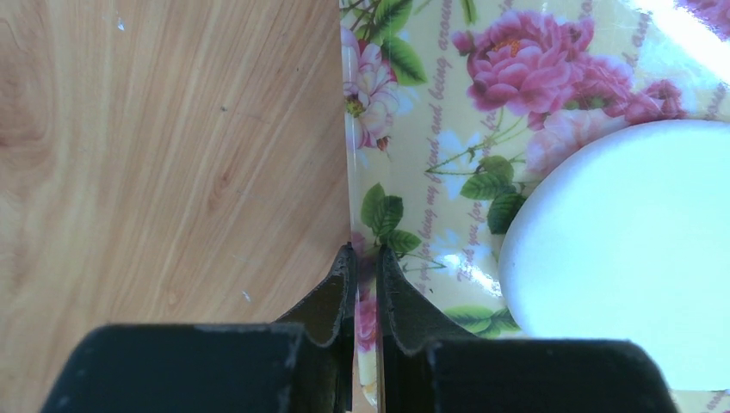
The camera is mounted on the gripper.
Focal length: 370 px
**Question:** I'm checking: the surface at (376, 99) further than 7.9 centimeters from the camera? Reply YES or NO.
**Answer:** YES

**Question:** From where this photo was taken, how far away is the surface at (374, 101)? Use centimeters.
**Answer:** It's about 12.6 centimeters away.

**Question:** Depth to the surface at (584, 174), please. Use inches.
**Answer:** That's 4.7 inches.

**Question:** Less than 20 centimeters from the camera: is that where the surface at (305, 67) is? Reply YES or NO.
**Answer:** YES

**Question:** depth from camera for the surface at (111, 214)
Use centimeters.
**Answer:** Roughly 18.3 centimeters from the viewpoint.

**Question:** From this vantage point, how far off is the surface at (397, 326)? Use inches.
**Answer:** It's roughly 2.9 inches from the lens.

